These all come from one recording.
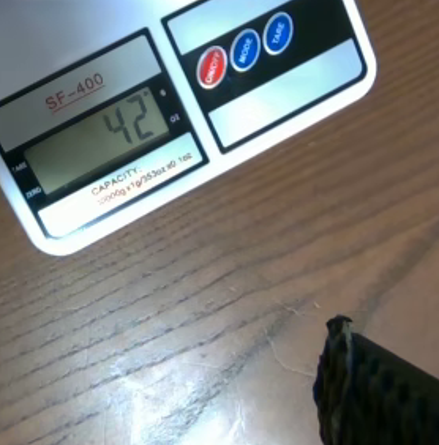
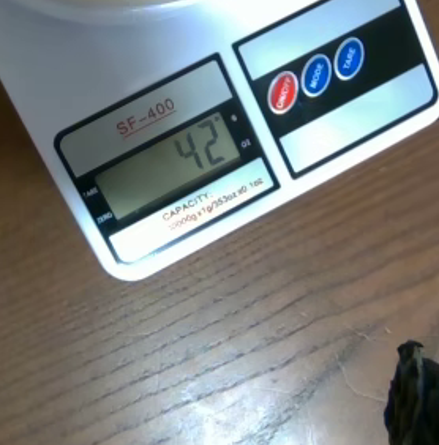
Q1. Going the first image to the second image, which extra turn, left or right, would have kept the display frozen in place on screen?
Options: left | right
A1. right

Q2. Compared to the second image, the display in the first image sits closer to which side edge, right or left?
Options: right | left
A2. left

